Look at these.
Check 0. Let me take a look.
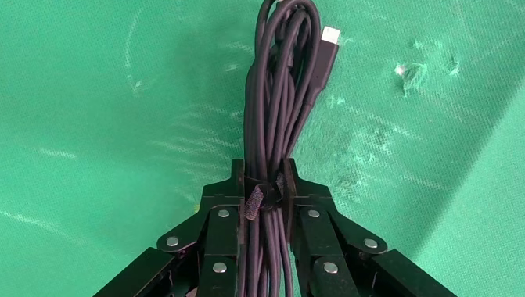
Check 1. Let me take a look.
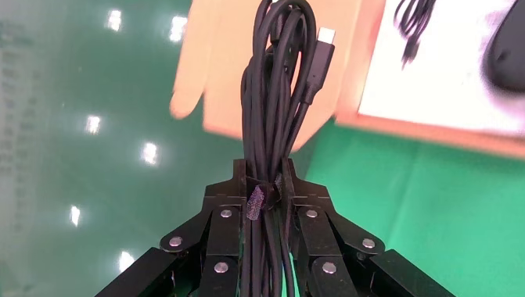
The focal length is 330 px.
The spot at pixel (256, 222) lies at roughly fifteen centimetres from the camera.
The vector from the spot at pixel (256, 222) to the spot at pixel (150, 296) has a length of seven centimetres.
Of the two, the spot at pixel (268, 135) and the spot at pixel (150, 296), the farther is the spot at pixel (268, 135).
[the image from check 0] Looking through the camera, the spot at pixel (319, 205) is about thirteen centimetres away.
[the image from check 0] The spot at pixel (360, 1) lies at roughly seventeen centimetres from the camera.
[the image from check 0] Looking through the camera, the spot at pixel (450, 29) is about eighteen centimetres away.
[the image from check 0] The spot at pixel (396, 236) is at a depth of twenty centimetres.
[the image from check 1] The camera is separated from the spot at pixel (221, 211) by twelve centimetres.
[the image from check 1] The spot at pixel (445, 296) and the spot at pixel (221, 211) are seven centimetres apart.
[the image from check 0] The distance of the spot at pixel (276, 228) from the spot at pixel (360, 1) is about twelve centimetres.
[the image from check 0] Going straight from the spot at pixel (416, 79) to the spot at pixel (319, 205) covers ten centimetres.
